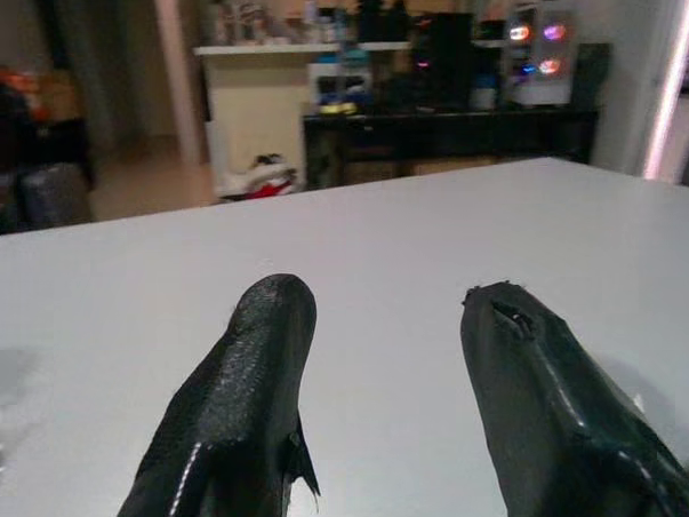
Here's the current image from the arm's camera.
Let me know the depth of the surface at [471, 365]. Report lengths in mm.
roughly 95 mm
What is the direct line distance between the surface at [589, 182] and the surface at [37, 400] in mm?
roughly 930 mm
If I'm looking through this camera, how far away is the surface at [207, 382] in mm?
roughly 65 mm
